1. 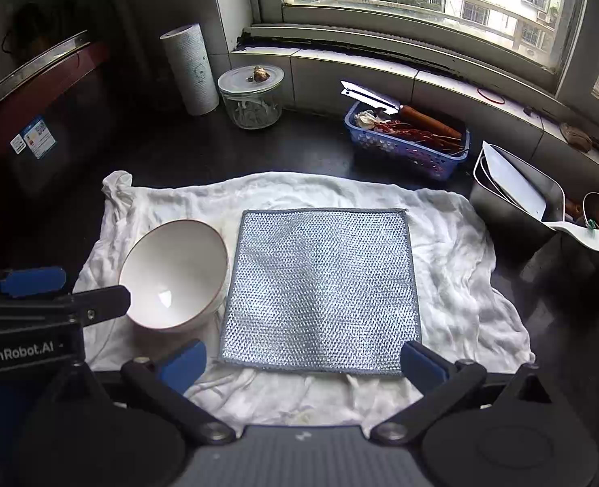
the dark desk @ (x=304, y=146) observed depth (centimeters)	43
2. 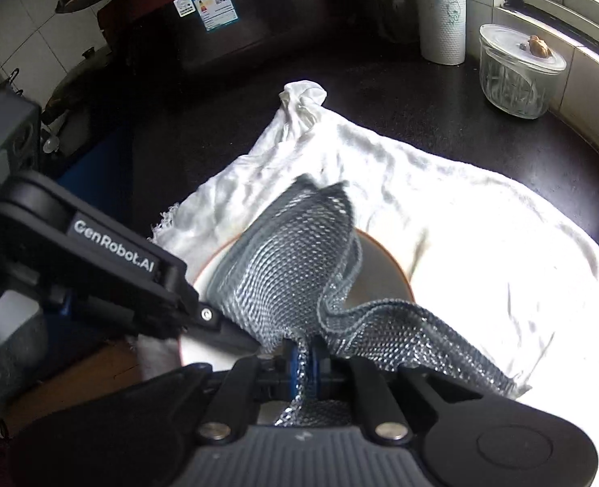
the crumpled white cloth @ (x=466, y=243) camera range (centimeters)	19
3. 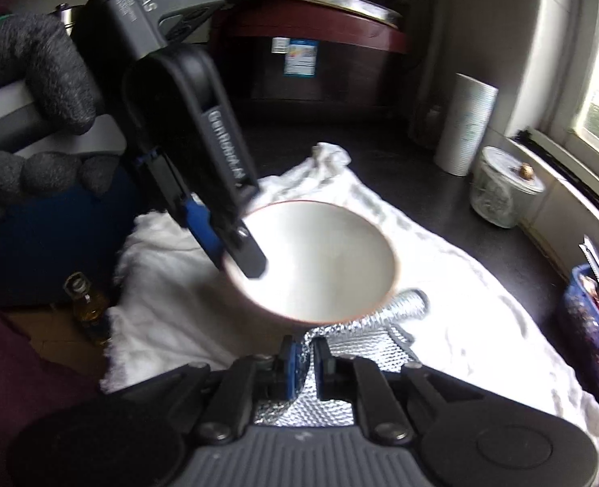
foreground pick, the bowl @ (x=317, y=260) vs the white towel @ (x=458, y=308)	bowl
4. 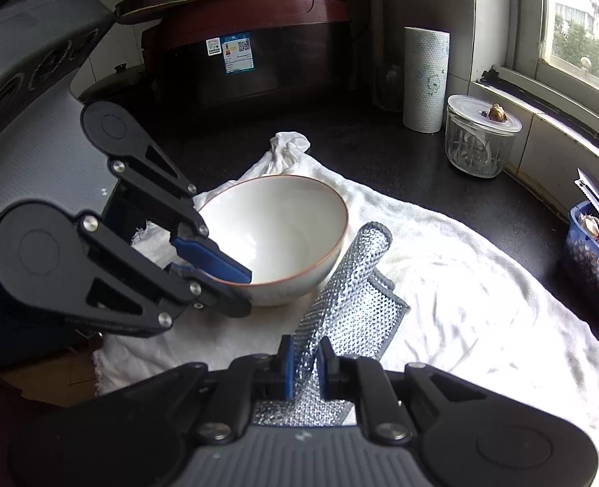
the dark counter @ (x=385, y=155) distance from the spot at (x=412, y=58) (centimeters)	18
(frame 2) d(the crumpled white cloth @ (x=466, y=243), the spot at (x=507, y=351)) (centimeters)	8
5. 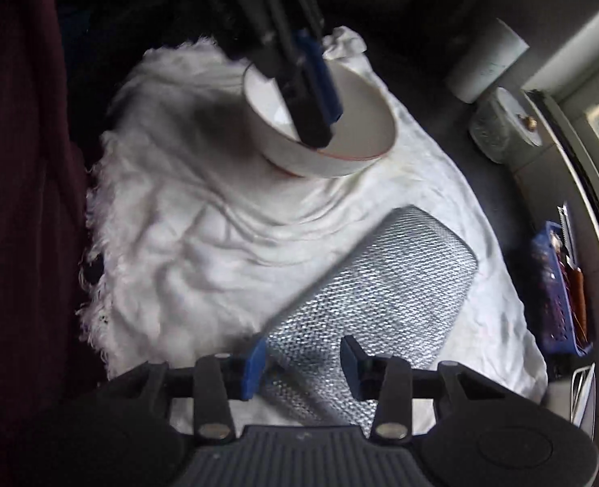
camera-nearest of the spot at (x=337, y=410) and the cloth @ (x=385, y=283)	spot at (x=337, y=410)
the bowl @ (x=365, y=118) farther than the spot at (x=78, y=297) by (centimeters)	8
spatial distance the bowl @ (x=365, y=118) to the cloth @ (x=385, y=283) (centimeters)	13
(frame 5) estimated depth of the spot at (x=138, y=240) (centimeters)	17
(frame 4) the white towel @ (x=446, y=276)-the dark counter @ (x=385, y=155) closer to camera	white towel
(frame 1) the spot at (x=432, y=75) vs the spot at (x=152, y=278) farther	spot at (x=432, y=75)
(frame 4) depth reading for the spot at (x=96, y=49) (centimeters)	80
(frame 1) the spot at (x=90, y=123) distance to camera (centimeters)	42
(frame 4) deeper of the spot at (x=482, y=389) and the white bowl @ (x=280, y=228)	white bowl @ (x=280, y=228)
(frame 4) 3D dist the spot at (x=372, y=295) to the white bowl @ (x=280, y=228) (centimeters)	9
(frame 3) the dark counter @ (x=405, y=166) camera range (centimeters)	46
